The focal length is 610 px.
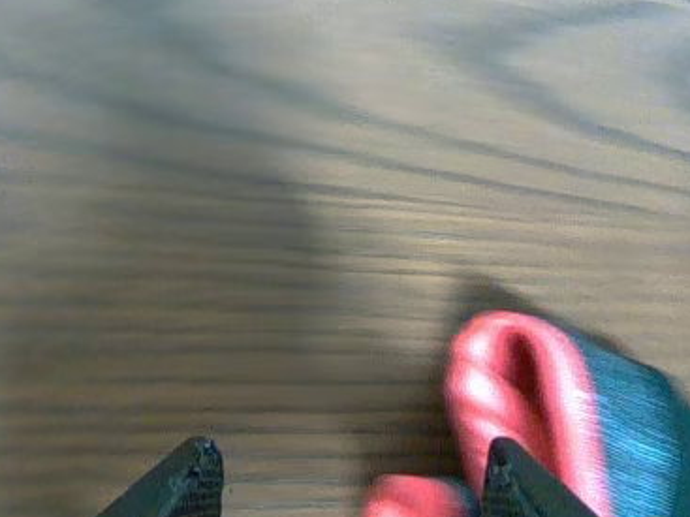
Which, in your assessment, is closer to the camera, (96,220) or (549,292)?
(96,220)

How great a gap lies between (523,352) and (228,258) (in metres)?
0.080

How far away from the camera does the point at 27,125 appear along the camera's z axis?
15.7 centimetres

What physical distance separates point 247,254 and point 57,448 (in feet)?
0.211

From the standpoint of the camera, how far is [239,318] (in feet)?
0.517

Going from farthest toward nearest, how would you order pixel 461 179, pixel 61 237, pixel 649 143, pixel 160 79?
1. pixel 649 143
2. pixel 461 179
3. pixel 160 79
4. pixel 61 237

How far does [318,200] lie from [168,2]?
7.6cm

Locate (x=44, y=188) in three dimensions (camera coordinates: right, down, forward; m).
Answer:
(-0.076, -0.018, 0.153)

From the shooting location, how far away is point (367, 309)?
6.68 inches

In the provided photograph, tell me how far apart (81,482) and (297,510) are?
0.163 ft

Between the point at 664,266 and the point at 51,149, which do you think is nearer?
the point at 51,149

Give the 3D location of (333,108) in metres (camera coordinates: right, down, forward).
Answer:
(-0.003, -0.046, 0.188)

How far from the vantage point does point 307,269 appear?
6.61 inches

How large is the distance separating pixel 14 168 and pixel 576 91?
0.612 ft

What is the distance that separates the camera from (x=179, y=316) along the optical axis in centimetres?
15.3

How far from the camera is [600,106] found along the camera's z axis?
224mm

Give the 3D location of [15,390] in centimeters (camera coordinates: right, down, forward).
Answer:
(-7.4, 3.0, 13.7)

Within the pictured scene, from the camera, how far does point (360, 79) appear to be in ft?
0.639

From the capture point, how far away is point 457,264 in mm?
183

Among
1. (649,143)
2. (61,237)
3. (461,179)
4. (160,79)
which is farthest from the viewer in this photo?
(649,143)

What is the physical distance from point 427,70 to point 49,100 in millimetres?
117

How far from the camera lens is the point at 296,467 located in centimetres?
15.0

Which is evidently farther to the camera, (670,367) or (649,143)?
(649,143)
